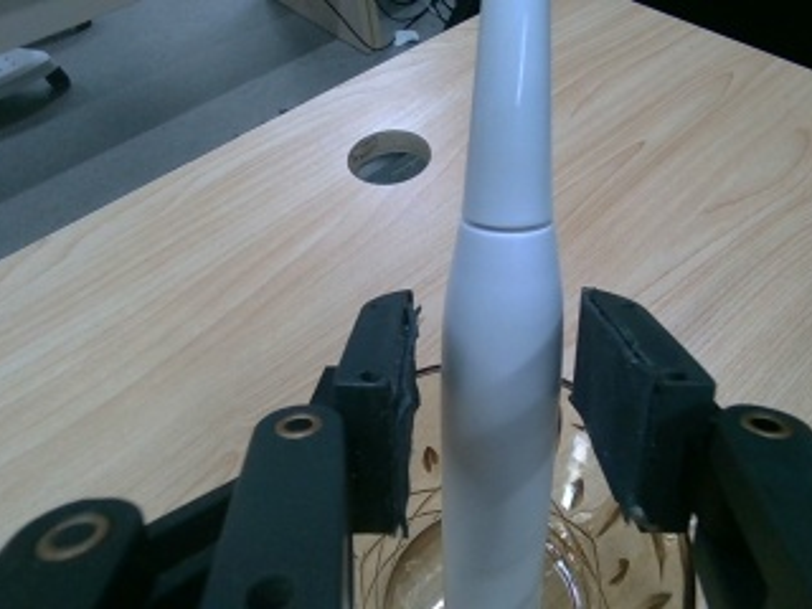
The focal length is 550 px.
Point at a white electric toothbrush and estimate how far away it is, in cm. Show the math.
Location: (503, 290)
Opposite edges: (448, 301), (562, 308)
Size in pixels = √((562 - 448)² + (308 - 301)²) = 114 px
Physical size ≈ 1.9 cm
Depth = focal length × physical size / size in pixels = 550 × 1.9 / 114 = 9.2 cm
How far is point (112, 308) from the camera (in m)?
0.27
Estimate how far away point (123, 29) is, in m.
1.68
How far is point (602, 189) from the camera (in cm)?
30.1
